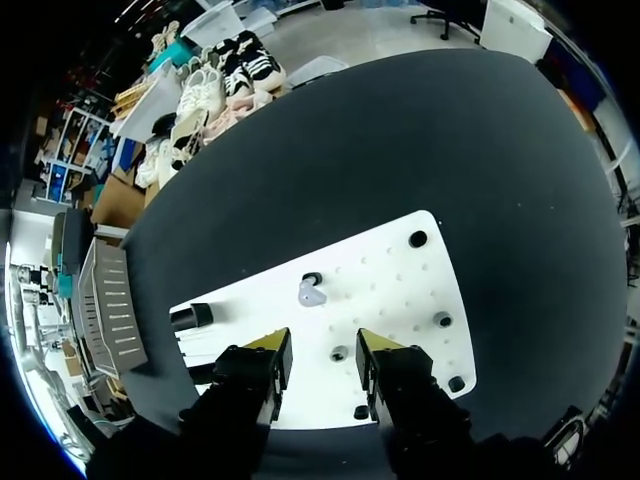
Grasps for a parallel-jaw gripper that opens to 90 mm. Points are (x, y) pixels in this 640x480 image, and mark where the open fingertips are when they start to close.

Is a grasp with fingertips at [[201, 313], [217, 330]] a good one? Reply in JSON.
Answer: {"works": true}

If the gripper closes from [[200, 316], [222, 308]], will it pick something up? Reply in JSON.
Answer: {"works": true}

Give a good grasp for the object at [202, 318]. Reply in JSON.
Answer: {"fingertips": [[194, 288], [229, 336]]}

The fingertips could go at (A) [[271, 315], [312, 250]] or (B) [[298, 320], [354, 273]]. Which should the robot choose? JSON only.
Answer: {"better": "B", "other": "slips"}

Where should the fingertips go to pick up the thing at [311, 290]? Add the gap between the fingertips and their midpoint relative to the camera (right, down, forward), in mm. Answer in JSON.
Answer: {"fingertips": [[304, 310], [338, 276]], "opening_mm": 36, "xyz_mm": [-2, 31, 148]}

